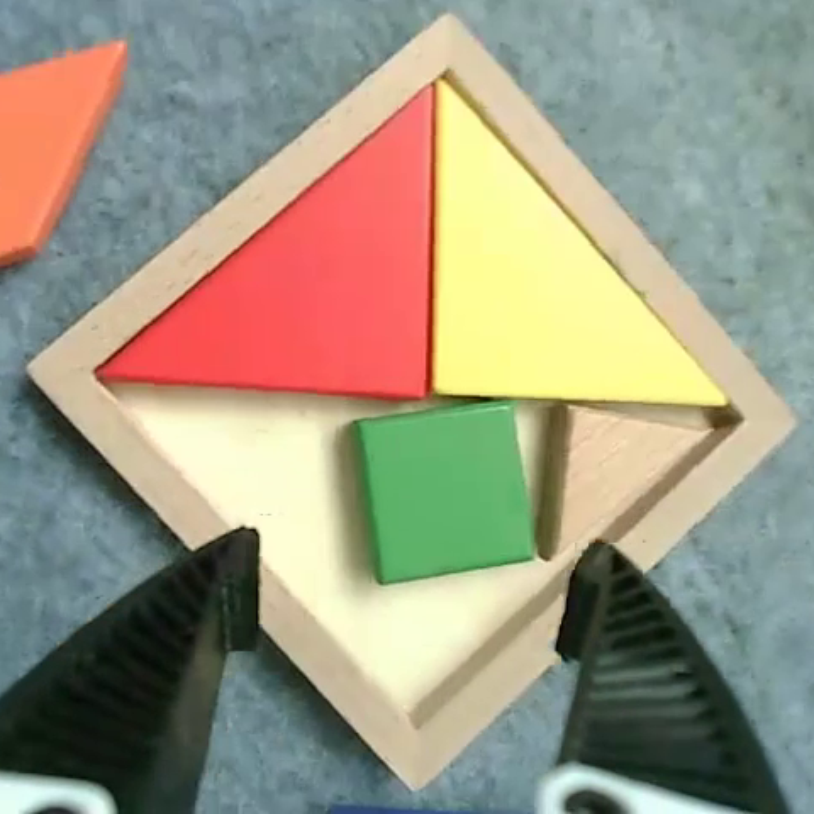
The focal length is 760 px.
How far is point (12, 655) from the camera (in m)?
0.159
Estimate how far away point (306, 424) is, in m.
0.166
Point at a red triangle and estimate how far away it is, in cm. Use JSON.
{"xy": [316, 280], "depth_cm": 16.1}
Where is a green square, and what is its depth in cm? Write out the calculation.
Position in the image: (443, 490)
Edge pixels: (432, 410), (459, 572)
Span in pixels = √((459 − 432)² + (572 − 410)²) = 164 px
Actual span ≈ 3.5 cm
Distance from the camera = focal length × actual span ÷ span in pixels = 760 × 3.5 ÷ 164 = 16.2 cm
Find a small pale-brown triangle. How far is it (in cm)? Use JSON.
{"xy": [613, 468], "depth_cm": 17.1}
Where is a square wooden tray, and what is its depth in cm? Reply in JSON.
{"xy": [243, 219], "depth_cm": 15.9}
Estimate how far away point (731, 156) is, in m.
0.183
